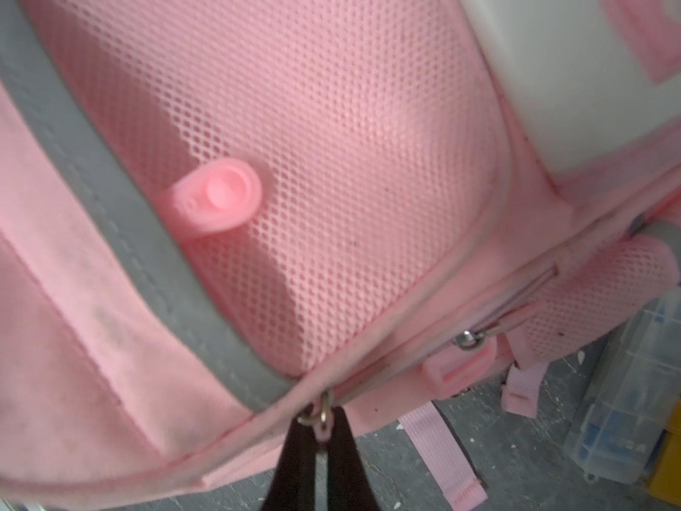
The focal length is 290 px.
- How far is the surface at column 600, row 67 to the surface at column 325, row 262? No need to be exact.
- 0.09 m
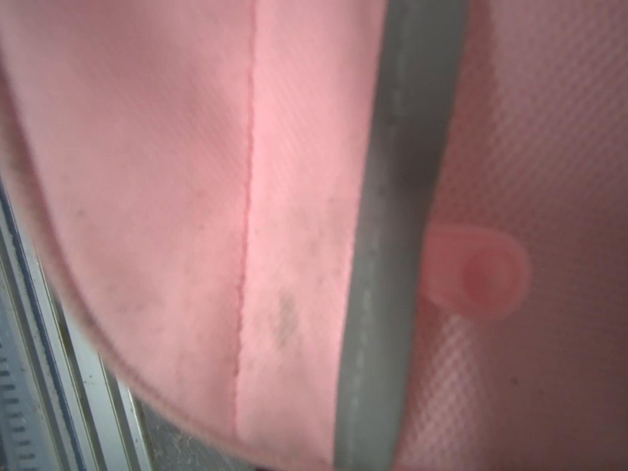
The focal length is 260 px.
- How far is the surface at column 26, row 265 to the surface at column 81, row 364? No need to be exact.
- 0.08 m
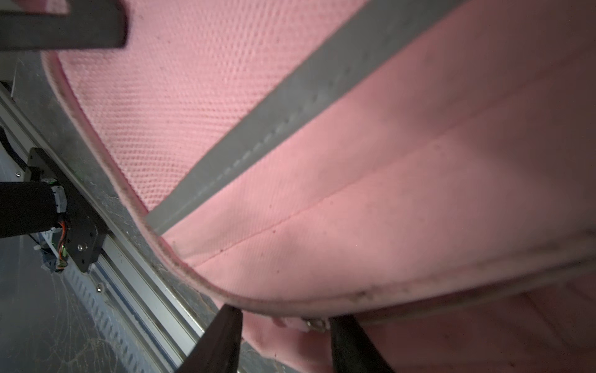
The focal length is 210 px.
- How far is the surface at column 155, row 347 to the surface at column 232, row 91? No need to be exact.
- 0.28 m
